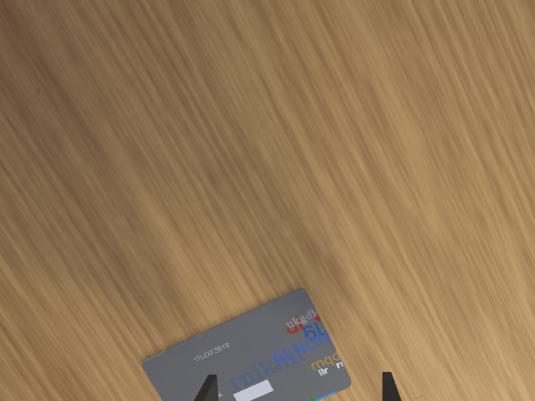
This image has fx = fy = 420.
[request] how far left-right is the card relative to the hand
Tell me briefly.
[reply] Best guess: 2.3 centimetres left.
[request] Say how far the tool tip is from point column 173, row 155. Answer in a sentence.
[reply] It measures 11.4 centimetres.
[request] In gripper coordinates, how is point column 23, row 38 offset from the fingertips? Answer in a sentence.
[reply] Shift 11.3 centimetres left, 14.4 centimetres up and 2.1 centimetres forward.
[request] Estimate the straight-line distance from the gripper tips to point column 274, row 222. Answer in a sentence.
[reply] That's about 7.4 centimetres.
